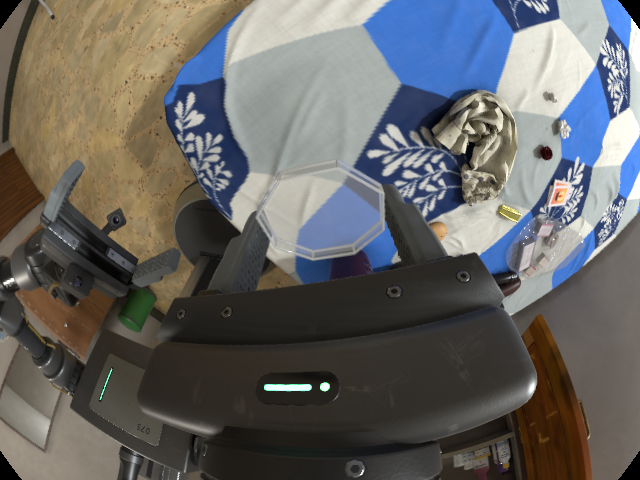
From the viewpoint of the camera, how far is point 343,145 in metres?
0.350

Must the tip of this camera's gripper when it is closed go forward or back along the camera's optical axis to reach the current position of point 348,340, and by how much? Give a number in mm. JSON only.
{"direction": "back", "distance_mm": 100}

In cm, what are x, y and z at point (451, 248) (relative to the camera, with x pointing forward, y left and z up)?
(47.7, -30.6, -2.0)

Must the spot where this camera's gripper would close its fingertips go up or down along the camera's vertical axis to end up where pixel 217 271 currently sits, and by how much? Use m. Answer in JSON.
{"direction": "down", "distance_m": 0.036}

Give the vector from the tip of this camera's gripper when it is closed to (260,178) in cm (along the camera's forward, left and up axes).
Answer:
(24.2, 10.8, 9.0)

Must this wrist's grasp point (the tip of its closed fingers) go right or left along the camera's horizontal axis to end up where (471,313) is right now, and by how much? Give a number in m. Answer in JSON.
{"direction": "right", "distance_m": 0.036}

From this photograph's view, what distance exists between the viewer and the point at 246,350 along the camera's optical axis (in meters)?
0.053

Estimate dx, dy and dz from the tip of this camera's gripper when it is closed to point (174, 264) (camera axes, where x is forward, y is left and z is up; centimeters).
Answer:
(1.5, 12.4, -4.1)

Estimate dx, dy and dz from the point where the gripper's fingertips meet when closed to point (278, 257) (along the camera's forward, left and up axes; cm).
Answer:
(35.7, 9.4, -5.9)

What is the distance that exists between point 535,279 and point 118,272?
1053 millimetres

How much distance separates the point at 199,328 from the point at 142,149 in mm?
1300

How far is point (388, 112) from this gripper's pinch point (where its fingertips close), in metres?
0.265

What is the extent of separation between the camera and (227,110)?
12.17 inches

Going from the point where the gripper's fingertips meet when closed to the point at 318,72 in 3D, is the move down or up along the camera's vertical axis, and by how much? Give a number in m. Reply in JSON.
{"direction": "up", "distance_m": 0.227}

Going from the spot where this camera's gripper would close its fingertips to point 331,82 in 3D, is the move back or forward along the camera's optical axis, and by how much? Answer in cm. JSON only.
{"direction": "forward", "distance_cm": 13.8}

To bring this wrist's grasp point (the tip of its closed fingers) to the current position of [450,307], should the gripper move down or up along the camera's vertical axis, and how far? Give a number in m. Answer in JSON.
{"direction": "down", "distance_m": 0.037}

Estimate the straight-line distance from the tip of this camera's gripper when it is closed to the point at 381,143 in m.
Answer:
0.259

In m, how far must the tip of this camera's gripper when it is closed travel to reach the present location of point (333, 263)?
0.321

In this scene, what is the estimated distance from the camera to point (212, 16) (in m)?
0.532

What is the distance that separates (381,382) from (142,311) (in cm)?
214.0
